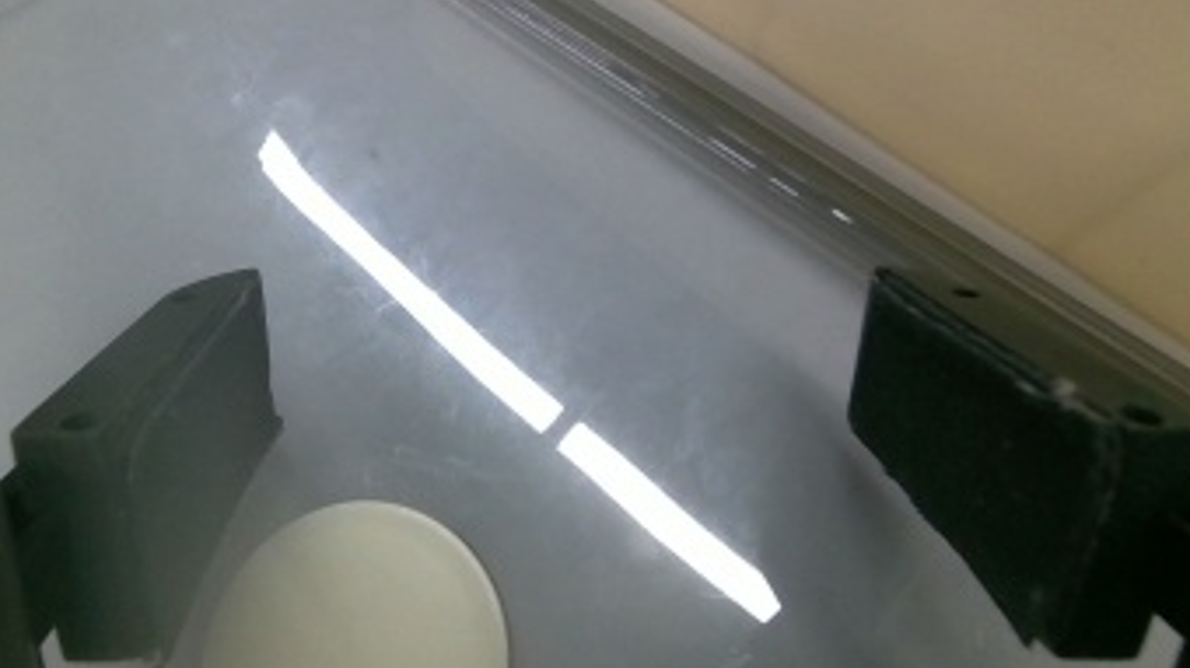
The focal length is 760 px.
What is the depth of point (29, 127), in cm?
13.3
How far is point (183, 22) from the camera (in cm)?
14.6
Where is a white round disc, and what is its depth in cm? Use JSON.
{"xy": [358, 603], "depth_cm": 9.2}
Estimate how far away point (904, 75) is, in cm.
11.4
